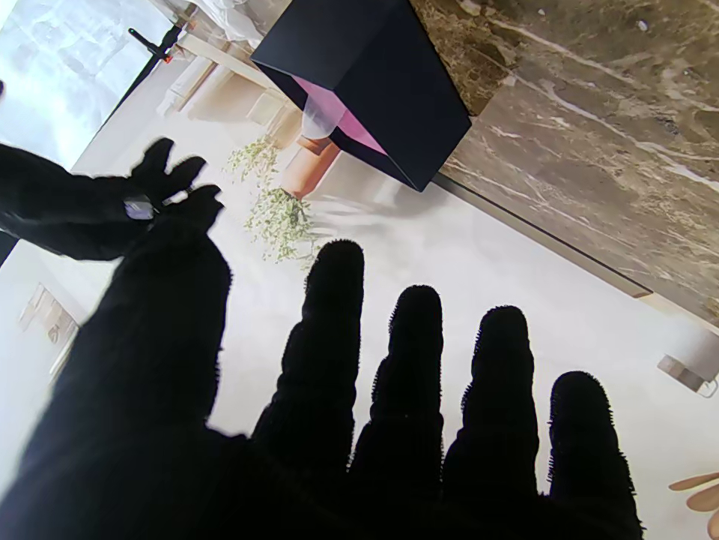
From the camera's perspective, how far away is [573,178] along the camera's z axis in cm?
32.5

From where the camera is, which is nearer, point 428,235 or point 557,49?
point 557,49

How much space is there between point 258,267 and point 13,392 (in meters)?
0.672

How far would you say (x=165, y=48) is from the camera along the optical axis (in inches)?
43.53

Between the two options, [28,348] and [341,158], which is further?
[28,348]

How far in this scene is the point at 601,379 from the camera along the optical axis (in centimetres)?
49.9

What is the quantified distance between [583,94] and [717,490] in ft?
1.537

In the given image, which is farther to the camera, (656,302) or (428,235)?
(428,235)

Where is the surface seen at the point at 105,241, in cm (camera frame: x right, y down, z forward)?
(-18.6, -2.1, 30.3)

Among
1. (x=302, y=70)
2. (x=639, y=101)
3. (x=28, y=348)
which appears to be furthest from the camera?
(x=28, y=348)

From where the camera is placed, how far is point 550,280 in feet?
1.816

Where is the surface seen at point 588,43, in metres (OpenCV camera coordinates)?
(0.110, -0.108, 0.194)

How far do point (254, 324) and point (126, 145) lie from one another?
0.661 meters

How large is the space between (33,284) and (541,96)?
1.178 m

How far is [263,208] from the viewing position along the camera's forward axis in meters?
0.794

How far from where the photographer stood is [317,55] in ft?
0.931

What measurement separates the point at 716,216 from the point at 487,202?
0.355 metres

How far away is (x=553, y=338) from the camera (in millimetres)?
535

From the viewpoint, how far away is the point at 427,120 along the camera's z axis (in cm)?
31.8

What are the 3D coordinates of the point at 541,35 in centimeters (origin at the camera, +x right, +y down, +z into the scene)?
(9.4, -12.0, 20.9)

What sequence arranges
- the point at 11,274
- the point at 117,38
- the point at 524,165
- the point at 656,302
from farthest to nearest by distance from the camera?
1. the point at 117,38
2. the point at 11,274
3. the point at 656,302
4. the point at 524,165

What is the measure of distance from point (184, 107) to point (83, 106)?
1.095m

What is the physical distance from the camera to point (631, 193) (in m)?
0.287
